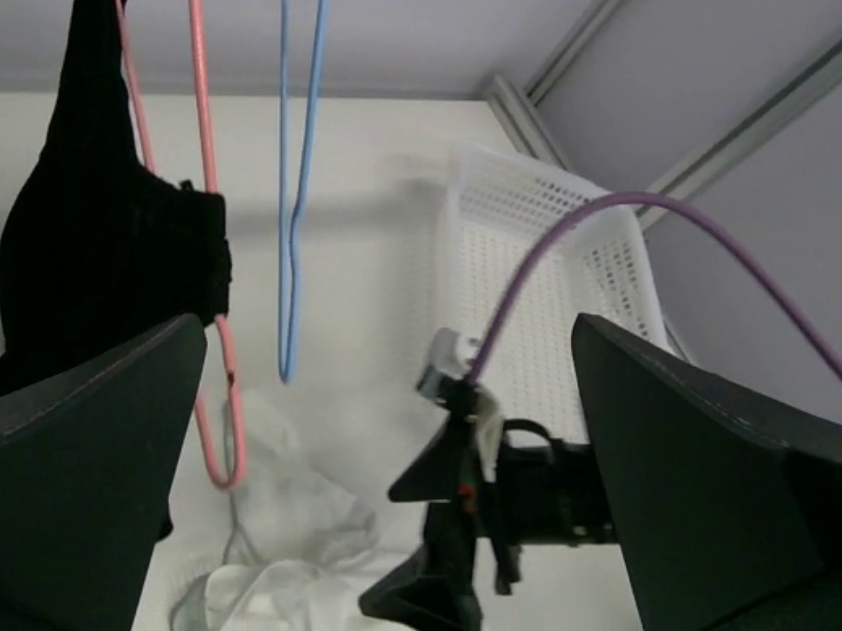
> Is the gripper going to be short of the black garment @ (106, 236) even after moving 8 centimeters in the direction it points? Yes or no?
yes
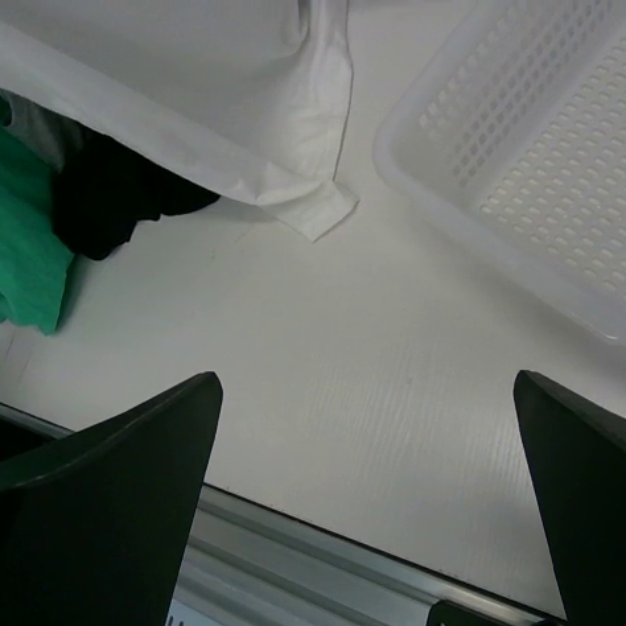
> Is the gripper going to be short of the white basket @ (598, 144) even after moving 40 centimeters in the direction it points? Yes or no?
no
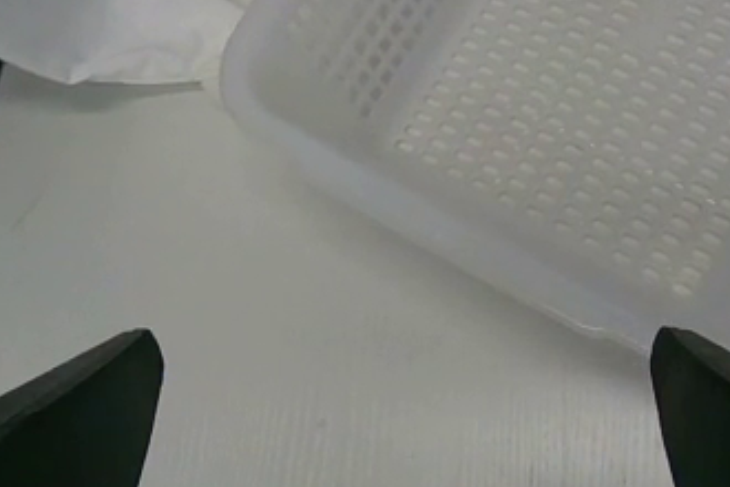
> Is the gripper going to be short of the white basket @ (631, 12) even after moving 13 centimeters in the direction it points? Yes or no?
yes
